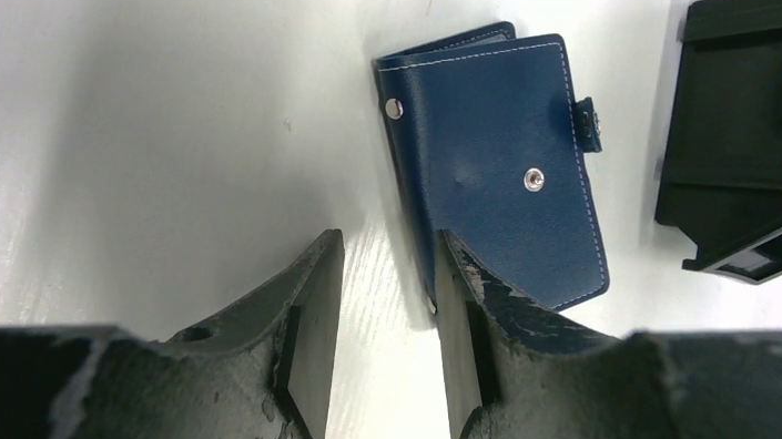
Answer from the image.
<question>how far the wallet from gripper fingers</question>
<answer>Approx. 2.2 in</answer>
